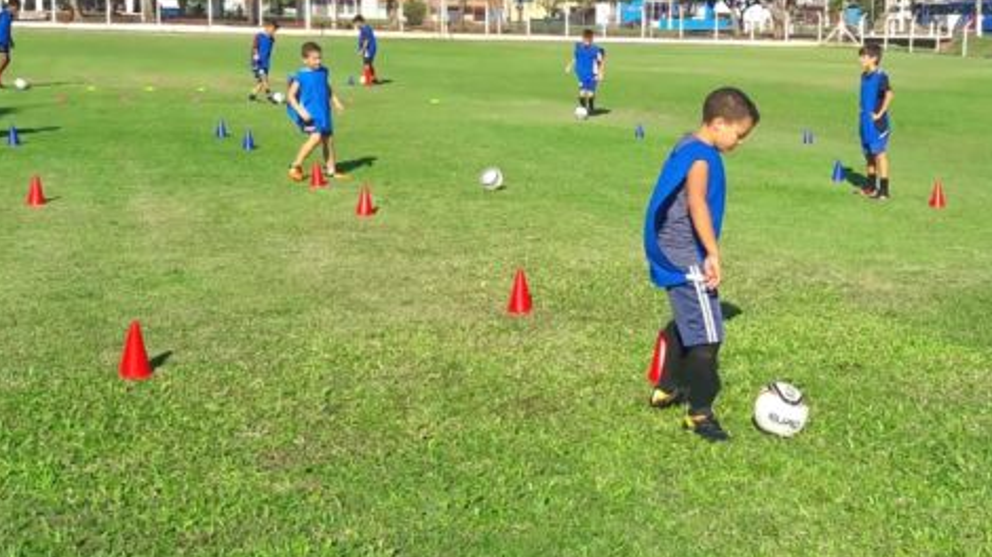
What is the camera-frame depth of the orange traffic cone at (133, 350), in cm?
643.0
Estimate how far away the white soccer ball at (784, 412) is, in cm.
572.7
